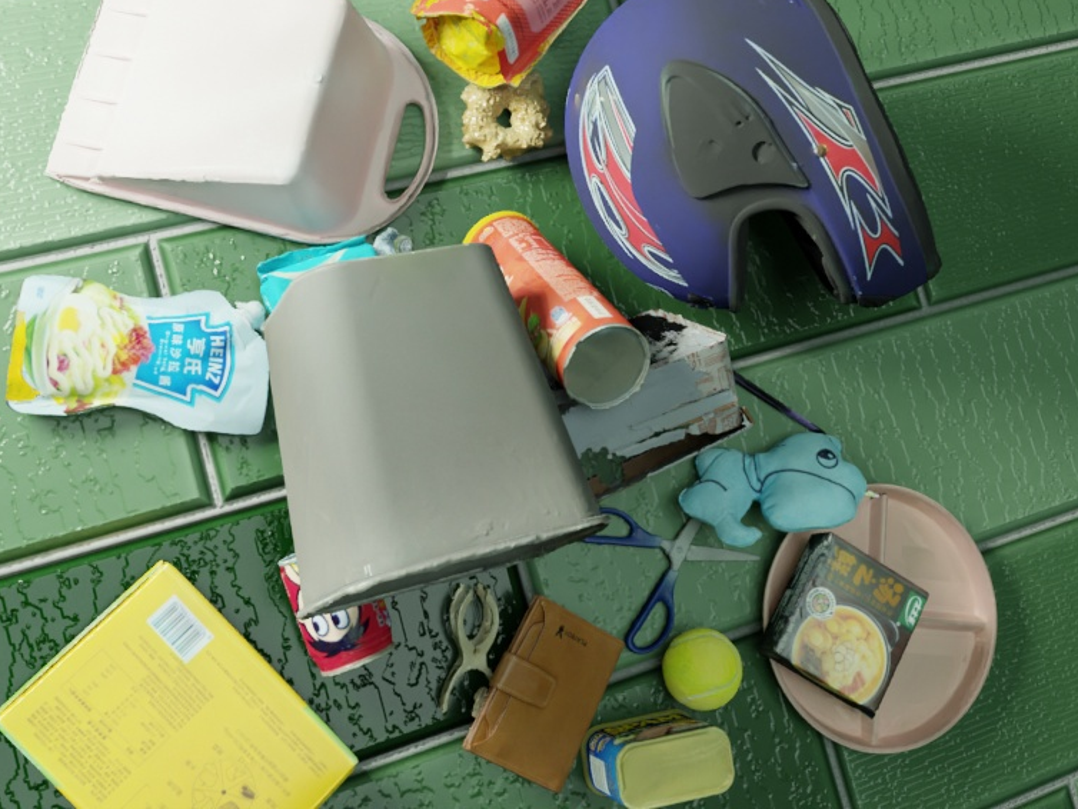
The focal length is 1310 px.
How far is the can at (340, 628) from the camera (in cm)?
100.3
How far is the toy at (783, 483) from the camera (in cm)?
111.9
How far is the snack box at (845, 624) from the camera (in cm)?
110.7
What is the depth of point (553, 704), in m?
1.027
